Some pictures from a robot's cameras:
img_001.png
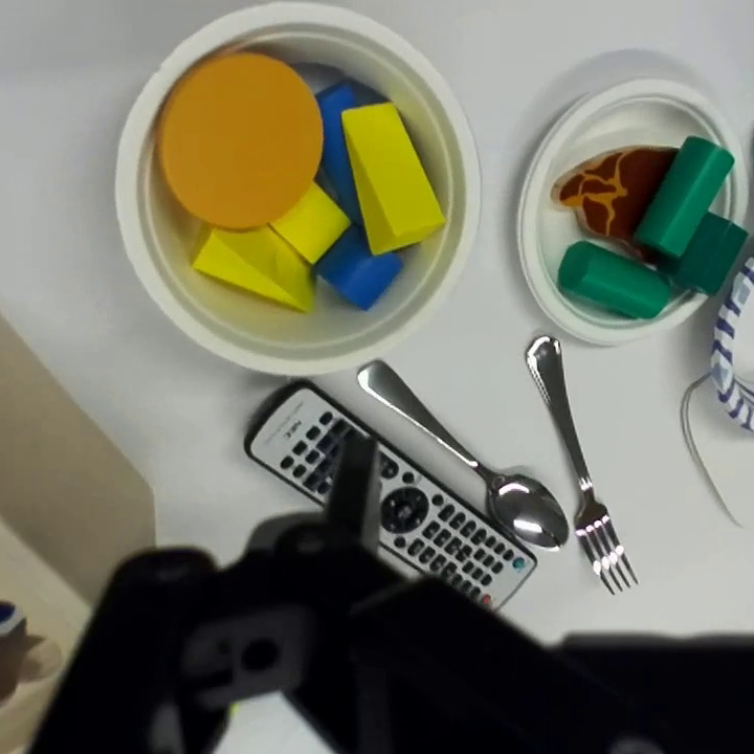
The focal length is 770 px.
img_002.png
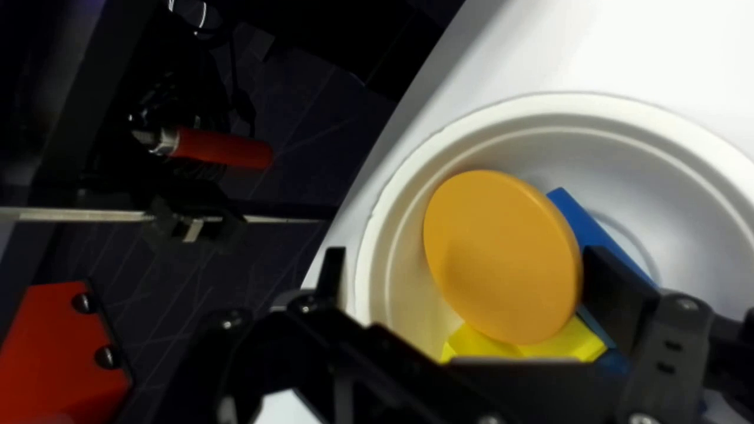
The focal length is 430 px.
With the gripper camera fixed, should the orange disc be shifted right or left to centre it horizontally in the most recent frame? left
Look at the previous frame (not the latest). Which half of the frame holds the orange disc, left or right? left
